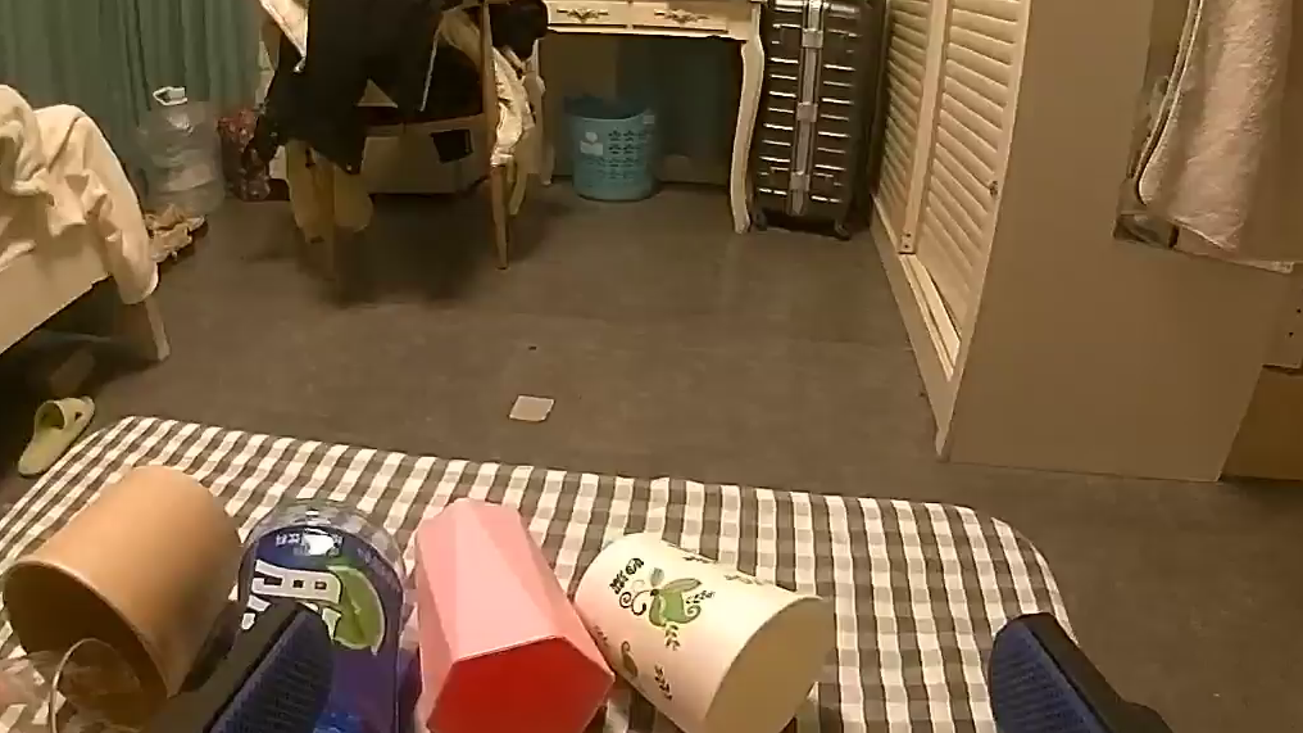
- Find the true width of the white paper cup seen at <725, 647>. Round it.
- Around 6cm across.
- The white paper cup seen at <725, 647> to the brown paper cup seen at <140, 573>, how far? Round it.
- Straight line: 21cm.
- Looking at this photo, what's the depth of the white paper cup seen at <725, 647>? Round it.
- Roughly 25cm from the viewpoint.
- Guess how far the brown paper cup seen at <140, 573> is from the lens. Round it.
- Roughly 24cm.
